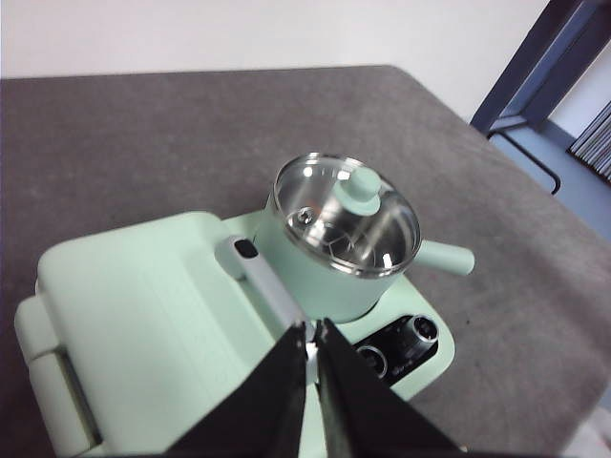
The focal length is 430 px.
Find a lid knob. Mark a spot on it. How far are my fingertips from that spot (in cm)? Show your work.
Where the fingertips would meet: at (316, 333), depth ≈ 12.3 cm
Lid knob: at (357, 191), depth ≈ 39.8 cm
Forward = object depth - fingertip depth = 39.8 - 12.3 = 27.5 cm
Right of the fingertips ≈ 4.0 cm
Down from the fingertips ≈ -6.5 cm
Total distance = √(forward² + right² + down²) = √(27.5² + 4.0² + (-6.5)²) = 28.5 cm
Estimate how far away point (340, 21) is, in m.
0.901
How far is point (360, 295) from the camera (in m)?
0.407
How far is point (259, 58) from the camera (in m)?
0.844
